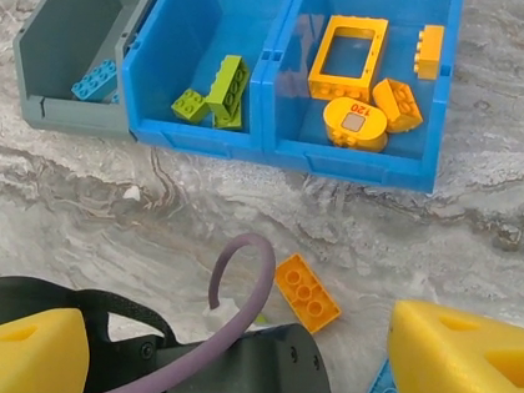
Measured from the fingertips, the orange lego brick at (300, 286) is 33.8 cm away.
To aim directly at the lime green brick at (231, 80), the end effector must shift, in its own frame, down.
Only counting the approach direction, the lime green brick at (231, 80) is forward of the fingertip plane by 43.4 cm.
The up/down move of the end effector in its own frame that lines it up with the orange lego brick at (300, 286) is 21.5 cm down.
